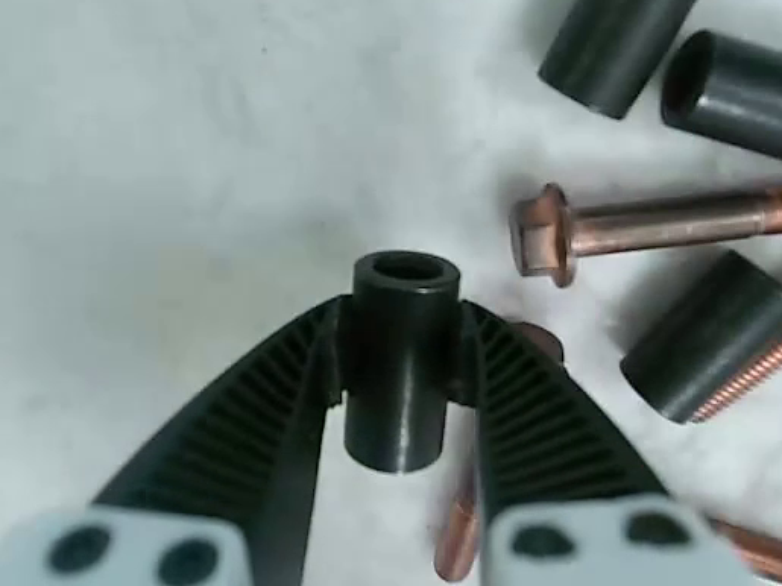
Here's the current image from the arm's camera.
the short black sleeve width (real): 20 mm
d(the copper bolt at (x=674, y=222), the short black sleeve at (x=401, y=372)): 60 mm
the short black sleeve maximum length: 41 mm
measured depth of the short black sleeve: 120 mm
